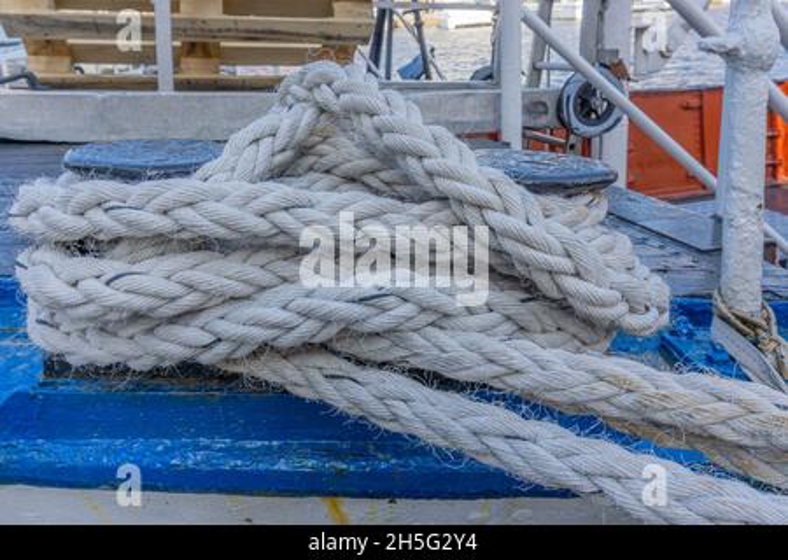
the mooring bollard top located at [140, 158] depth estimate = 1.47 m.
the wooden plank located at [226, 53] distance from lens = 3.84 m.
true distance the mooring bollard top located at [140, 158] to the wooden plank located at [226, 53] = 2.42 m.
